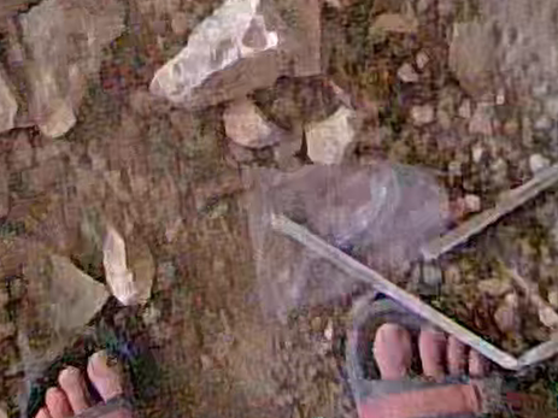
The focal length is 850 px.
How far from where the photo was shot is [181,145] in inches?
26.03

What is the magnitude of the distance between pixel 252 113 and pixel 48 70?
0.163 metres

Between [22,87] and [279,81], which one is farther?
[279,81]

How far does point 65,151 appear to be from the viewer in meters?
0.642

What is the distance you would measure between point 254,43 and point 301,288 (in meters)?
0.198

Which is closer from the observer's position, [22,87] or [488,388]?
[22,87]

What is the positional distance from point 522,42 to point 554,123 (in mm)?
70

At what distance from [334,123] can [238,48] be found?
0.105 m

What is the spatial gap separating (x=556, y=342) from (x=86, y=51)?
1.374 ft

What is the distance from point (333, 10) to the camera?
26.57 inches

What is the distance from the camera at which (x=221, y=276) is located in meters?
0.674

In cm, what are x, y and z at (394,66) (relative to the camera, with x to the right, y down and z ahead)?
(9.2, -11.5, 68.9)

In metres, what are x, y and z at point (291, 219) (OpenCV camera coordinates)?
(0.009, 0.008, 0.679)

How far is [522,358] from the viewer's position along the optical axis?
67.8 cm

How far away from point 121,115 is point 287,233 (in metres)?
0.161

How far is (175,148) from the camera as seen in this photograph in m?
0.661

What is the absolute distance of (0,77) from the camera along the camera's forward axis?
0.585 metres

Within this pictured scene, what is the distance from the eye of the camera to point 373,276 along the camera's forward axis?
67.7 centimetres

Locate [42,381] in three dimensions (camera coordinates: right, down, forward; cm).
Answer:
(-18.1, 13.1, 64.6)

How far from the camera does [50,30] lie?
1.952 ft

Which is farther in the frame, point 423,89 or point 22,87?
point 423,89
